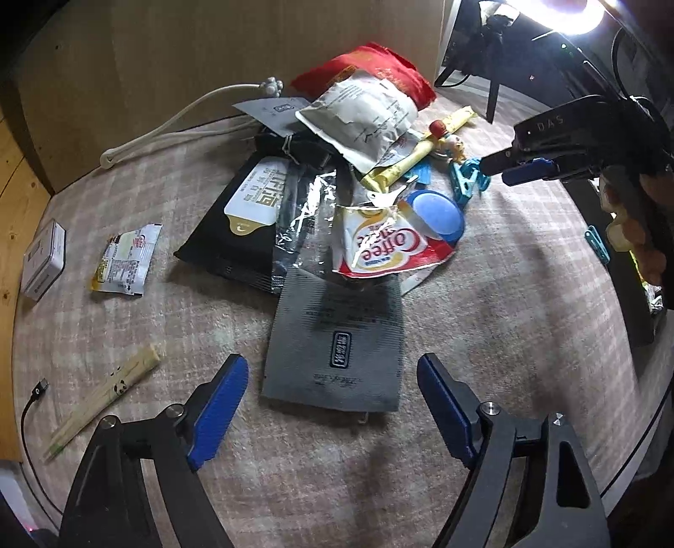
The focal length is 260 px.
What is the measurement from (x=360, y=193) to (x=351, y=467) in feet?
0.539

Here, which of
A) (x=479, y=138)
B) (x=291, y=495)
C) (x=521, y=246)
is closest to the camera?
(x=291, y=495)

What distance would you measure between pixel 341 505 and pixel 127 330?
0.170 meters

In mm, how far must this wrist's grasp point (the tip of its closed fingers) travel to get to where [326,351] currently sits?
7

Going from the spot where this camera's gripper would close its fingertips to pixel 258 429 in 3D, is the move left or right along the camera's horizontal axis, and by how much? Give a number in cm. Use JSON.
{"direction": "left", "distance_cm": 3.9}

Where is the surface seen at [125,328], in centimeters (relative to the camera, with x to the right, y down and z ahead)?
(-14.0, 3.0, 13.2)

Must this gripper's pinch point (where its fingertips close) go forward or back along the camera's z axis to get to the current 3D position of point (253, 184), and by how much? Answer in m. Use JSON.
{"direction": "forward", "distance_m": 0.036}

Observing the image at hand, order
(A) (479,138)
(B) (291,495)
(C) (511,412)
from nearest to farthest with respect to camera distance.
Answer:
1. (B) (291,495)
2. (C) (511,412)
3. (A) (479,138)

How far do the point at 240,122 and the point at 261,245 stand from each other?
0.586ft

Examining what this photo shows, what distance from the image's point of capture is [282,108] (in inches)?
7.10

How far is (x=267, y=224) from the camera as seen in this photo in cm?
15.3

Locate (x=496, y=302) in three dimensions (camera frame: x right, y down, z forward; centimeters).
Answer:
(11.6, 1.3, 15.8)

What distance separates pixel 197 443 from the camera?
57 mm

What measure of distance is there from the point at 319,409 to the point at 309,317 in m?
0.049

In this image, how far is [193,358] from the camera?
13.0 centimetres

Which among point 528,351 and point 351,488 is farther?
point 528,351

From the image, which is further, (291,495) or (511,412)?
(511,412)

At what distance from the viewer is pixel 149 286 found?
5.71 inches

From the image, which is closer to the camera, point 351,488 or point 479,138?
point 351,488

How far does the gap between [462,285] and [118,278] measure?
0.241m

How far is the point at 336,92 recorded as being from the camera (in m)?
0.163

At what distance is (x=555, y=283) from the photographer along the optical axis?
0.558 ft

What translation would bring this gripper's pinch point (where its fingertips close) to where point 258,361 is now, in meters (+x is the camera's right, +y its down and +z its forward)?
(-0.041, 0.007, 0.003)

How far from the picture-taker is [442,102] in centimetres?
28.1

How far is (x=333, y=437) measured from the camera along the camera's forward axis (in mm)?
119

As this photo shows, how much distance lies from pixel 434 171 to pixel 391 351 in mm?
170

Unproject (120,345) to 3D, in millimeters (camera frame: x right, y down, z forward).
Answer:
(-142, 41, 127)
